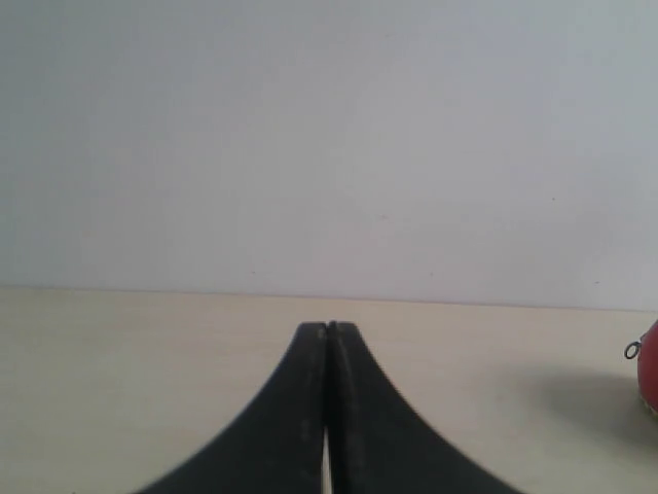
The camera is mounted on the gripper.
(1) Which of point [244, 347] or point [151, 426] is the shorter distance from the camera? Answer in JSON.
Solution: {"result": "point [151, 426]"}
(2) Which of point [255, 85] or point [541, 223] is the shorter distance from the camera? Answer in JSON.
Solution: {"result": "point [255, 85]"}
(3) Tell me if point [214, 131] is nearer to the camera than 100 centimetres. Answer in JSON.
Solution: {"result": true}
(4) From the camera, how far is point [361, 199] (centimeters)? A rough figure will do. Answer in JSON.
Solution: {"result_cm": 66}
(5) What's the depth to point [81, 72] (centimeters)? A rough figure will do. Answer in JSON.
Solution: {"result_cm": 58}
